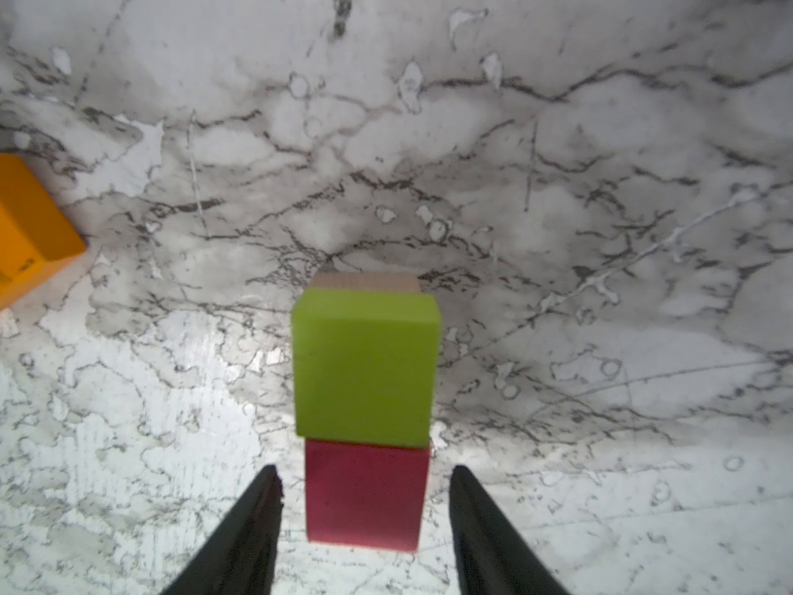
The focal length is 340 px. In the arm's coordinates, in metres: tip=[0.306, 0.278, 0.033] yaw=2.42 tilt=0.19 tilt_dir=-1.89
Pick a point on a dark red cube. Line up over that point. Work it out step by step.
Dark red cube: at (365, 492)
Going straight down, the gripper lands at: (363, 487)
Offset right in the picture ≈ 0.001 m
Offset up in the picture ≈ 0.009 m
Picture right, in the arm's axes = (cos(yaw), sin(yaw)) = (cos(2.42), sin(2.42)) = (-0.751, 0.661)
Picture up, in the arm's axes = (-sin(yaw), cos(yaw)) = (-0.661, -0.751)
Move = offset right · picture right + offset up · picture up = 0.001 · (-0.751, 0.661) + 0.009 · (-0.661, -0.751) = (-0.007, -0.006) m
Goal = tip + move = (0.306, 0.278) + (-0.007, -0.006) = (0.299, 0.272) m
Distance to move = √((-0.007)² + (-0.006)²) = 0.009 m
Lined up to begin with (within 0.02 m)? 0.009 < 0.02, so yes
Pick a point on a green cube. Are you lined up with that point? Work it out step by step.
Green cube: at (365, 369)
Going straight down, the gripper lands at: (363, 487)
Offset right in the picture ≈ 0.002 m
Offset up in the picture ≈ 0.040 m
Picture right, in the arm's axes = (cos(yaw), sin(yaw)) = (cos(2.42), sin(2.42)) = (-0.751, 0.661)
Picture up, in the arm's axes = (-sin(yaw), cos(yaw)) = (-0.661, -0.751)
Move = offset right · picture right + offset up · picture up = 0.002 · (-0.751, 0.661) + 0.040 · (-0.661, -0.751) = (-0.028, -0.029) m
Goal = tip + move = (0.306, 0.278) + (-0.028, -0.029) = (0.278, 0.249) m
Distance to move = √((-0.028)² + (-0.029)²) = 0.040 m
Lined up (within 0.02 m)? 0.040 ≥ 0.02, so no
